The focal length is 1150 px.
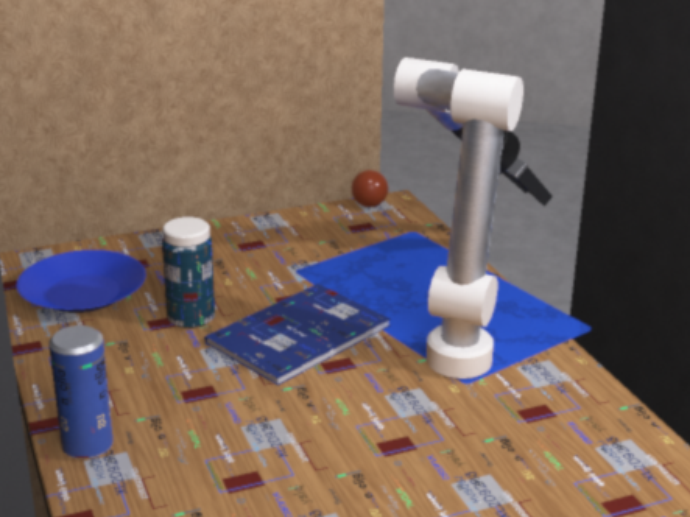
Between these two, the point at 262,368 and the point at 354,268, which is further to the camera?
the point at 354,268

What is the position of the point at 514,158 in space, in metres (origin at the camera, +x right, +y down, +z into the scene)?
(0.219, -0.130, 1.489)

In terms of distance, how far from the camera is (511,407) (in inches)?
50.63

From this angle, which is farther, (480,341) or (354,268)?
(354,268)

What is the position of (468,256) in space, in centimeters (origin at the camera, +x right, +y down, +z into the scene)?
(13.7, -0.3, 128.8)

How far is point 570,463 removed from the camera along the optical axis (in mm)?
1197

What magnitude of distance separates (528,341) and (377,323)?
186 millimetres

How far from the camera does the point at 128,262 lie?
1545mm

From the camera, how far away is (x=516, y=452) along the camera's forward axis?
1.21 meters

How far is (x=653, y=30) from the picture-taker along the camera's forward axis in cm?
171.2

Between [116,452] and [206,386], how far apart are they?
0.486 feet

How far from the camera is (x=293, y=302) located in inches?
57.88

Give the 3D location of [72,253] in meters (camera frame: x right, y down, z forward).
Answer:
(-0.369, -0.007, 1.561)

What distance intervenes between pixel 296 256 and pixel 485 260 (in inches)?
15.11

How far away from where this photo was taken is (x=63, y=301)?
1481mm

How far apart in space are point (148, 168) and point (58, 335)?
2.204 feet

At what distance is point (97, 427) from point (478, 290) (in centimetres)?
43.9

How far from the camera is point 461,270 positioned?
1.29 metres

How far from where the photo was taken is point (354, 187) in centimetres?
173.4

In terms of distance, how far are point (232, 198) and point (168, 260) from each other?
1.604ft
